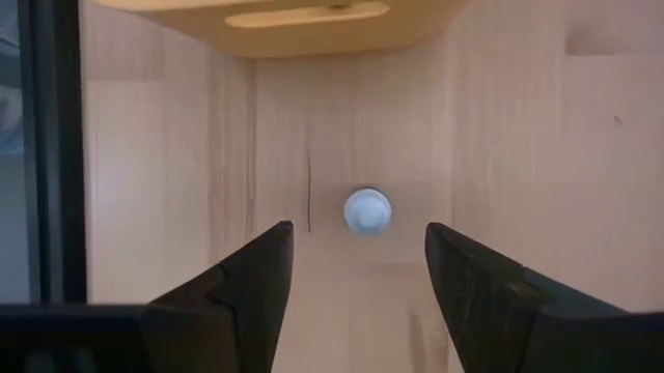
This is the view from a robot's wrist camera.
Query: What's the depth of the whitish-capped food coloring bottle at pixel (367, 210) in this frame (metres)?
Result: 0.122
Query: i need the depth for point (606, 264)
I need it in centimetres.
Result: 14.8
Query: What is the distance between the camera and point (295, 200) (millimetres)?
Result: 160
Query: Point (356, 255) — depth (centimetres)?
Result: 15.8
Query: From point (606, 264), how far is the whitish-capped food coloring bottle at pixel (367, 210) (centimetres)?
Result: 11.4
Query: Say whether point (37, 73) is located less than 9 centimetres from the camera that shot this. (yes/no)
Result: no
